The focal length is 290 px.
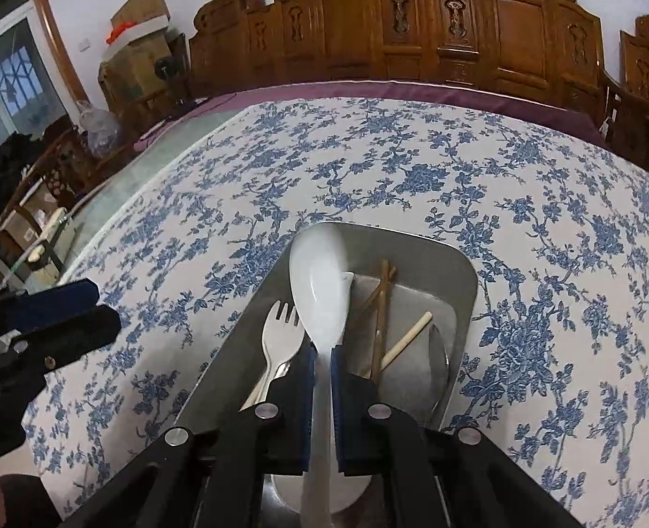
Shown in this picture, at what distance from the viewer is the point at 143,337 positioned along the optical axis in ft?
0.771

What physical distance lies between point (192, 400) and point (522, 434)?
20.0 centimetres

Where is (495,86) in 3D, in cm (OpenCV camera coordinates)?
(62.7, -66.7, 78.1)

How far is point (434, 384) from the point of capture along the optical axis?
0.163 meters

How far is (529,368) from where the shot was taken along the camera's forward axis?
0.152 metres

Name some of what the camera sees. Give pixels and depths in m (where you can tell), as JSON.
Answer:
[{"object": "metal spoon", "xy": [435, 356], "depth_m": 0.175}, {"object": "white plastic fork", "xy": [281, 337]}, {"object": "pale stick", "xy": [408, 340], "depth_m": 0.184}, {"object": "white rice paddle", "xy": [321, 282], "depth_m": 0.144}, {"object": "metal tray", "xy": [458, 267], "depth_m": 0.166}]

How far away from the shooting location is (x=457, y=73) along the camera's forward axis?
830mm

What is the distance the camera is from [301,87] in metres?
1.091

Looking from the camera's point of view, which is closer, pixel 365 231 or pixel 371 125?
pixel 365 231

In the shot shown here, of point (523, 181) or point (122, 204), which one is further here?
point (122, 204)

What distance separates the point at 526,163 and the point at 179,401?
1.520 ft

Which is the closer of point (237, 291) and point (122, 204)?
point (237, 291)

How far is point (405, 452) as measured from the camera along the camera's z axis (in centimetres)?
5.8

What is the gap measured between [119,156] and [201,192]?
1494 millimetres

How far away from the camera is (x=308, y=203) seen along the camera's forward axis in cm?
31.1

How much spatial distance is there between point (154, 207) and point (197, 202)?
9.8 cm

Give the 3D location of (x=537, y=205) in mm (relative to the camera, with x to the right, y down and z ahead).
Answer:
(230, -68, 247)

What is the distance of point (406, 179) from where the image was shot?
308 millimetres
